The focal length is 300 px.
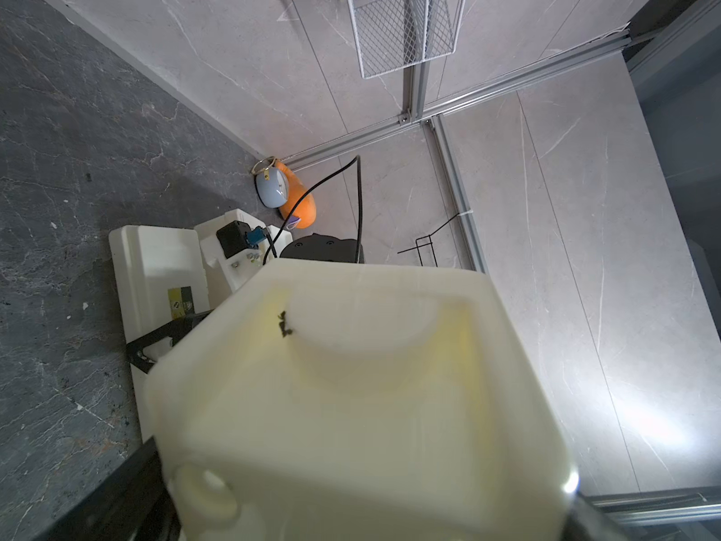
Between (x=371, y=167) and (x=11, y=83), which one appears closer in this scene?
(x=11, y=83)

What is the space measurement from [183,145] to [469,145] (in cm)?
71.9

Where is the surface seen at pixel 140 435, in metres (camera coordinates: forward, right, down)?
(0.273, -0.207, 0.145)

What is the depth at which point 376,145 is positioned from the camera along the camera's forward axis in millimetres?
891

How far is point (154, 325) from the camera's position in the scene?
0.847ft

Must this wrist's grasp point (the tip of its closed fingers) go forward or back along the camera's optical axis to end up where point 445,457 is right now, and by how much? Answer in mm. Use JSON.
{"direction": "back", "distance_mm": 34}

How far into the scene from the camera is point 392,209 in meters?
0.890

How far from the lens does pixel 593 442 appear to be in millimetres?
820

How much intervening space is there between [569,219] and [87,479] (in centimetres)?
99.2

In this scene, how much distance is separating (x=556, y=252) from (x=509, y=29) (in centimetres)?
50.1

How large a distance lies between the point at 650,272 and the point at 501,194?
0.379 m

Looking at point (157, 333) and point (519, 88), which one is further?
point (519, 88)

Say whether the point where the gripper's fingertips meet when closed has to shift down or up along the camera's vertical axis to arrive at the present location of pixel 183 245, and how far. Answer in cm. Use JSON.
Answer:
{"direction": "up", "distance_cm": 7.2}

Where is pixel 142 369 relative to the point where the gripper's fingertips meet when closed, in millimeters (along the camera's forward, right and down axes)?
(156, -184, 34)

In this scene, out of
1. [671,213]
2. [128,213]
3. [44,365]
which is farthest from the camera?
[671,213]

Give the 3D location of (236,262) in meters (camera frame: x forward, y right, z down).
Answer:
(0.290, -0.124, -0.008)

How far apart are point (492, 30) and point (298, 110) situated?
424mm

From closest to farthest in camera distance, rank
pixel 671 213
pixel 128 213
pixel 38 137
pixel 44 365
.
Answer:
pixel 44 365 < pixel 38 137 < pixel 128 213 < pixel 671 213

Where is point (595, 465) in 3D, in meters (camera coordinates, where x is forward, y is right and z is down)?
(0.821, 0.576, 0.452)

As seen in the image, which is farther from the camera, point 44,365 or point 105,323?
point 105,323

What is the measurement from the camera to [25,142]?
0.226m

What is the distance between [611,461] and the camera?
0.815 meters

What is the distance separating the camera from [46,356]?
0.696 ft

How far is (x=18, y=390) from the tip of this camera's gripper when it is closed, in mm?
251

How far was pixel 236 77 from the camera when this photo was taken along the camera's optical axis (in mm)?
507

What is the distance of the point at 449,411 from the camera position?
72 mm

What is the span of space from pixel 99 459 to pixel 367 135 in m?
0.843
